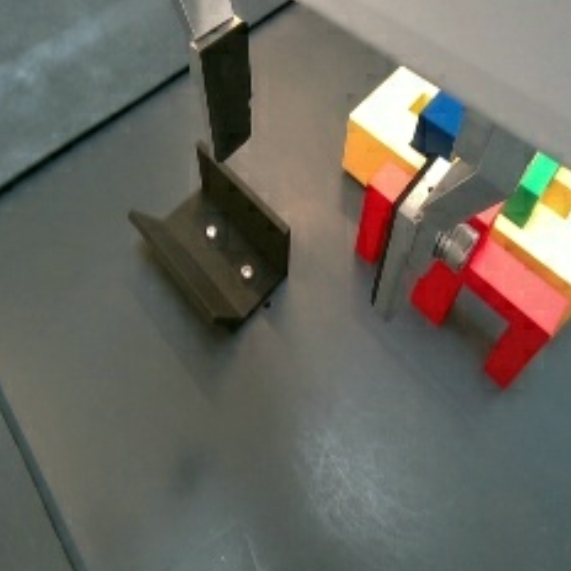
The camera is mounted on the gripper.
1. What depth does the camera see the point at (222, 249) at? Give it in inches.
around 14.3in
2. Taking depth into account, what's the distance between the point at (222, 249) and point (79, 365)? Give it in inches.
around 5.6in
3. What's the depth to point (79, 365)? Give it in inches.
around 12.4in
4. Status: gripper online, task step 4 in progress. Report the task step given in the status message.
Step 4
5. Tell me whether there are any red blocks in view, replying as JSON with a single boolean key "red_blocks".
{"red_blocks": true}
6. Is the point at (387, 136) less than 8in out from the lens? Reply YES or NO.
NO
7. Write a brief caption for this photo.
Gripper above a grey table with colourful blocks
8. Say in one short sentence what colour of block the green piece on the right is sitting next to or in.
The green piece is set in a yellow block.
